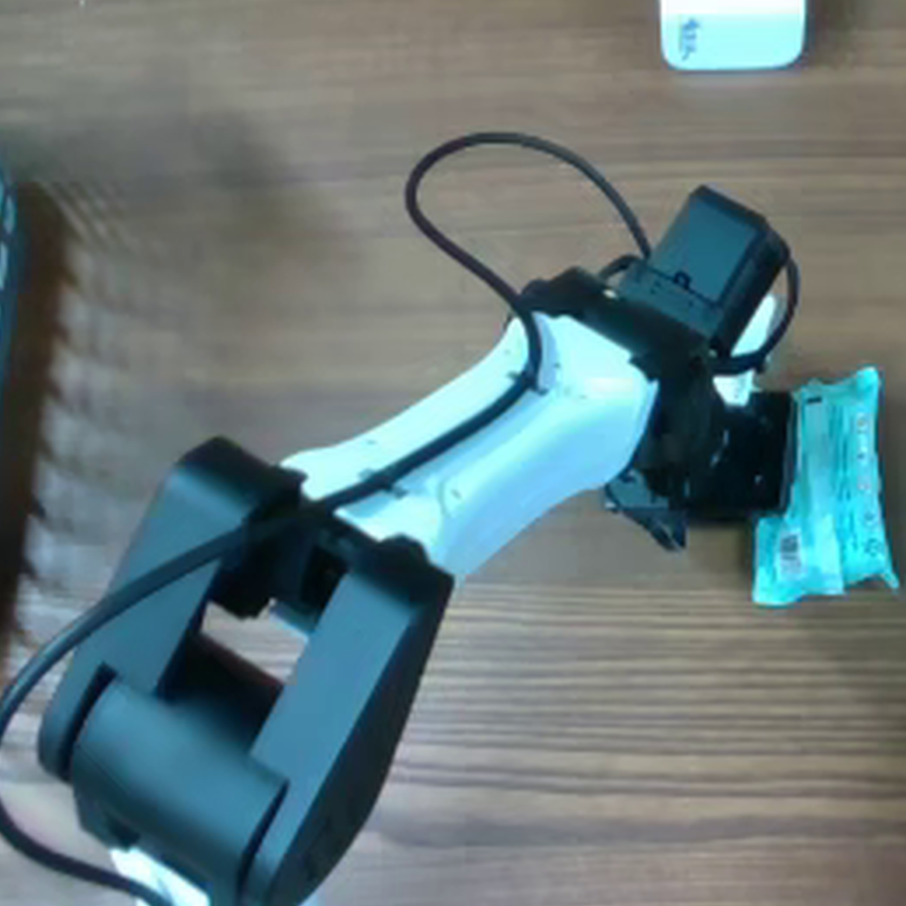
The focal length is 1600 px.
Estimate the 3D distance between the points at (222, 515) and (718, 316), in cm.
29.3
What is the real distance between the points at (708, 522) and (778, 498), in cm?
4.8
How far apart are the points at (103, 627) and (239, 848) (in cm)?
7.9
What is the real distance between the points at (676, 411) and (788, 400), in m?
0.167
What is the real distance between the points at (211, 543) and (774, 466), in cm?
38.0
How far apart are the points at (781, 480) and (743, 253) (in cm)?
13.5
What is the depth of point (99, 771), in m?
0.487
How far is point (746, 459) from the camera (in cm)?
81.4
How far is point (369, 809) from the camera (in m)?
0.524
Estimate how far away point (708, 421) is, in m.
0.766
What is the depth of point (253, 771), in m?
0.480
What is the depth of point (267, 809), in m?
0.476
